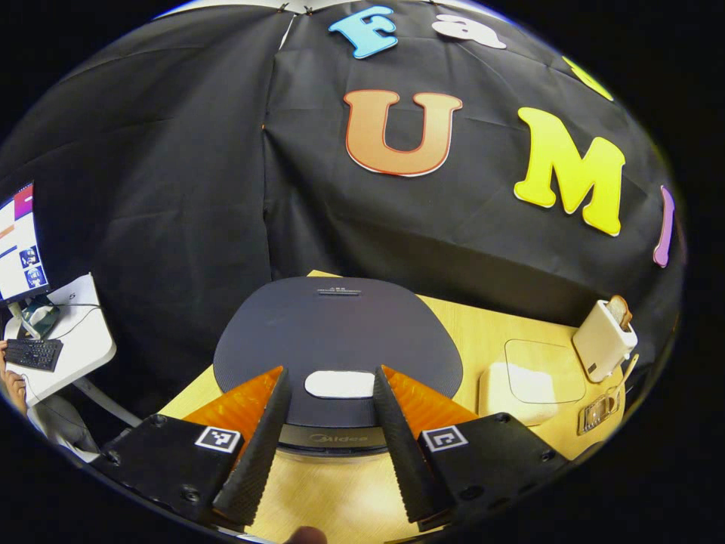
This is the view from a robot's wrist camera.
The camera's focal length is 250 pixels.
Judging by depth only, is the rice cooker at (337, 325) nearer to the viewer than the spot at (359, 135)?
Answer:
Yes
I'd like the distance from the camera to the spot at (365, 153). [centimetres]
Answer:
Approximately 55.0cm
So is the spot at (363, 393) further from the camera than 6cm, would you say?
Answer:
Yes
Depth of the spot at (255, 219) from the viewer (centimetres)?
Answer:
Approximately 71.4cm
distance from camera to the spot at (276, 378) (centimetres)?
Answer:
Approximately 11.7cm
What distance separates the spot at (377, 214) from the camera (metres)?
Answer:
Approximately 0.573m
